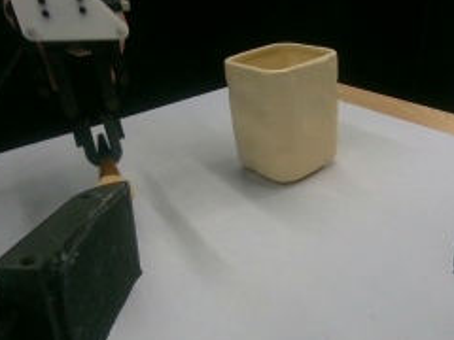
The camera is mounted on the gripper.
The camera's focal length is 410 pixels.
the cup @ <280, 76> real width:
97 millimetres
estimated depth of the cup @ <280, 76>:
332 millimetres
